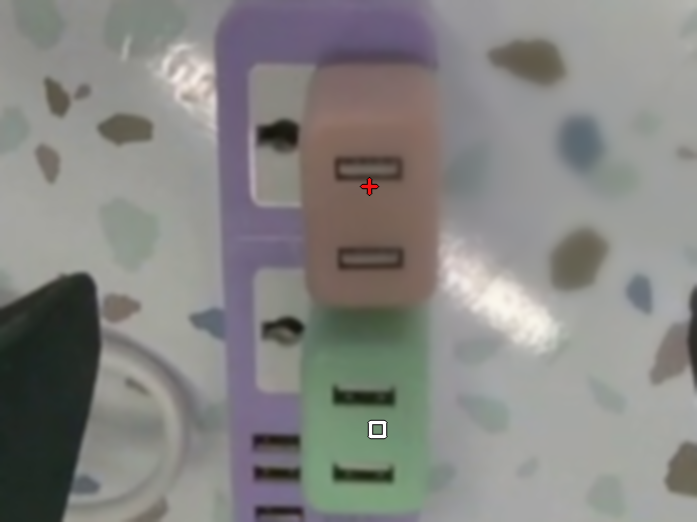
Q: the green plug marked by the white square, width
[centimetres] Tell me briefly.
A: About 2.5 cm across.
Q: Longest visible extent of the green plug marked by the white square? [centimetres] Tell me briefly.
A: It comes to about 4.3 cm.
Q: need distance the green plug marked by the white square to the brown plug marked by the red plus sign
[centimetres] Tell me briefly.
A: Estimated: 5.2 cm.
